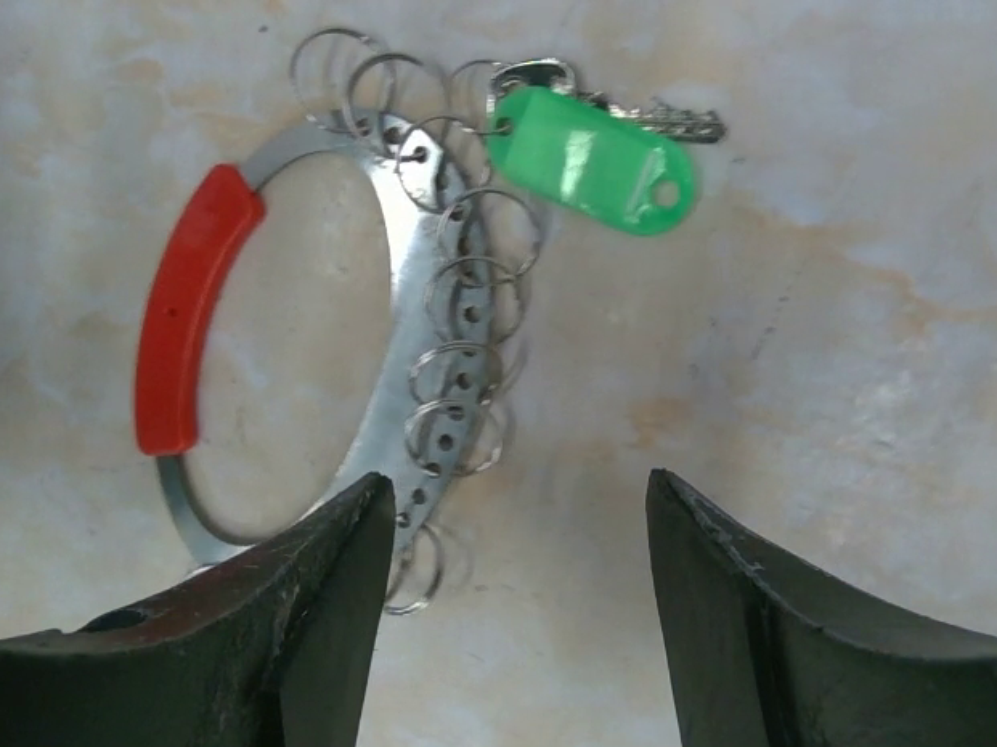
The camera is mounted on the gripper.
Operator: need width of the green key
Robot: ~2.1 cm.
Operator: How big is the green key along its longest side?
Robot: ~4.9 cm.
